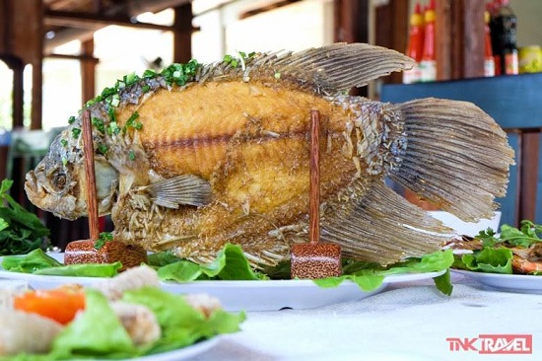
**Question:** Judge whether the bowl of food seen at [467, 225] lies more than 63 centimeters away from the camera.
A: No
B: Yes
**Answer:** B

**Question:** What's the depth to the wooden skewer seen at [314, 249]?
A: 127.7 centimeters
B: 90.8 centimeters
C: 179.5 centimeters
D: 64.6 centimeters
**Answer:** B

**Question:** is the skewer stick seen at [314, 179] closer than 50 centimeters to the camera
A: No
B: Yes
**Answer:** A

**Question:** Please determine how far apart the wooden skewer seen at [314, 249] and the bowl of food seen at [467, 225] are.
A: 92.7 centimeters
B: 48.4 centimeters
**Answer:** B

